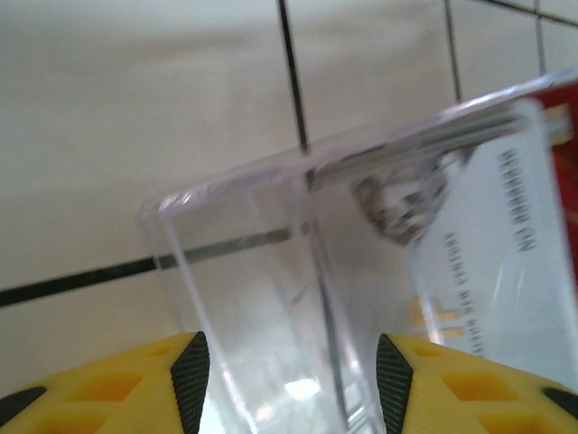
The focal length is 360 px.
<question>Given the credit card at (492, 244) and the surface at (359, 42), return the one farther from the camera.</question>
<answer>the surface at (359, 42)</answer>
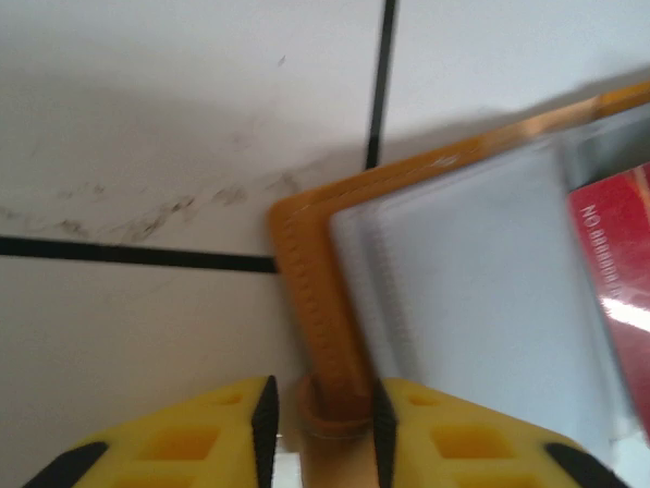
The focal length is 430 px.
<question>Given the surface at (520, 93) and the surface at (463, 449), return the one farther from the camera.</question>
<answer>the surface at (520, 93)</answer>
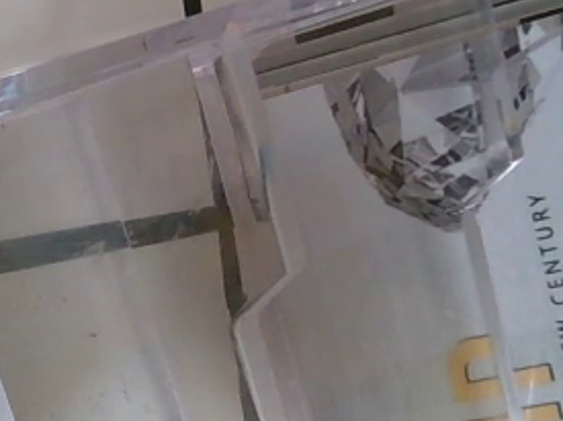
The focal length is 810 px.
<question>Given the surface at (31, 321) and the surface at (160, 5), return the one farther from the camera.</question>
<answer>the surface at (160, 5)</answer>
